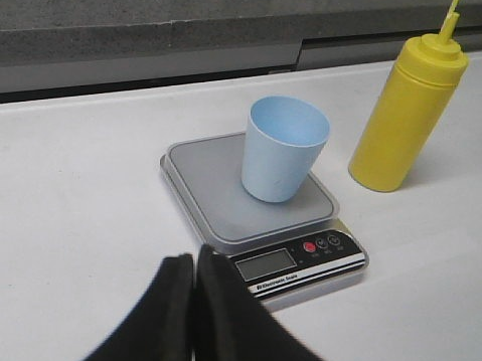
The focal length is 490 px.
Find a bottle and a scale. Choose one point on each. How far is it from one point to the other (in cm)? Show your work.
Bottle: at (431, 64), depth ≈ 46.6 cm
Scale: at (292, 251), depth ≈ 45.9 cm
Offset in the image plane ≈ 21.8 cm
Depth offset = 46.6 - 45.9 = 0.7 cm
Total distance = √(offset in the image plane² + depth offset²) = √(21.8² + 0.7²) = 21.8 cm
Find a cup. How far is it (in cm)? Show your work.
Location: (288, 131)
Edge pixels: (272, 202), (294, 98)
Span in pixels = √((294 - 272)² + (202 - 98)²) = 106 px
Actual span ≈ 10.1 cm
Depth = focal length · actual span / span in pixels = 490 · 10.1 / 106 = 46.7 cm
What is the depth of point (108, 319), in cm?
40.7
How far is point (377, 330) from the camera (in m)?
0.432
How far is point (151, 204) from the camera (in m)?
0.509
